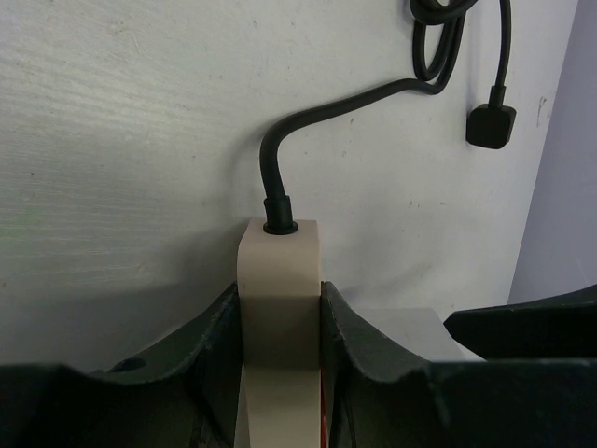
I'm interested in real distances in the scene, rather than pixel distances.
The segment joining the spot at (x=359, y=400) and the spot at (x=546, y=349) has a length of 7 inches.
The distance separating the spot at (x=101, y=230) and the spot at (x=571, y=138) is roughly 30 inches.
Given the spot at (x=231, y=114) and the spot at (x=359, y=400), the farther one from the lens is the spot at (x=231, y=114).
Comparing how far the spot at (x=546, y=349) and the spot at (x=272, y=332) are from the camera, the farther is the spot at (x=546, y=349).
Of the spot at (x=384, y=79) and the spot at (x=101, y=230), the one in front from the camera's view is the spot at (x=101, y=230).
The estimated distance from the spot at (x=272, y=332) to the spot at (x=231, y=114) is 3 inches.
